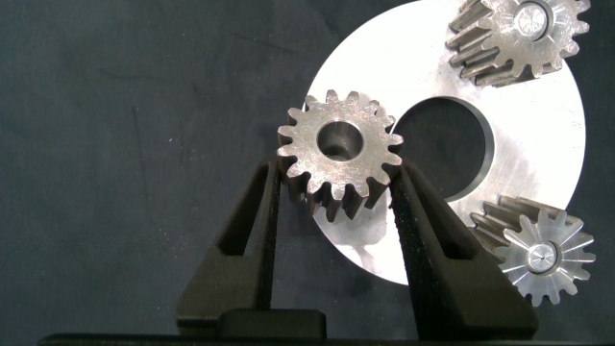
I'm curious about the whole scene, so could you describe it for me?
A dark gripper reaches in from the bottom of the view with a toothed metal gear between its two fingers. Behind it, a shiny round plate with a large hole in the middle lies on a dark surface. Two other metal gears sit toward the edge of the plate on the right side.
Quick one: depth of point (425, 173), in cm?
15.9 centimeters
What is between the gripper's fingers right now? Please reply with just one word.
Gear
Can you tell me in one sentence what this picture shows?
A black two-fingered gripper is holding a metal gear beside a round silver plate that has two more gears on it.
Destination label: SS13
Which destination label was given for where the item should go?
The destination label is SS13.
